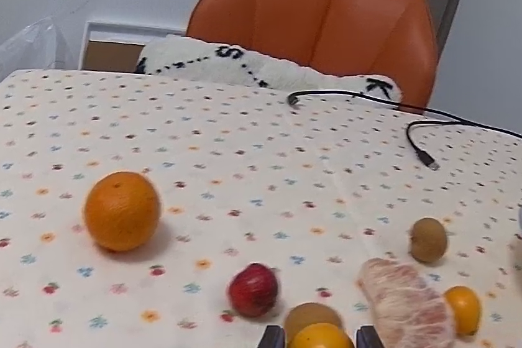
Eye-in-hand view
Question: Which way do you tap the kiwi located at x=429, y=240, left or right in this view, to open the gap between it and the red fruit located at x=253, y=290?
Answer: right

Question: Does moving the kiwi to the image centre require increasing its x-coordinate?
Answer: no

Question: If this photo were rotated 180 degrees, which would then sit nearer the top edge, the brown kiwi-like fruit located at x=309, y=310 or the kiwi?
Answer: the brown kiwi-like fruit

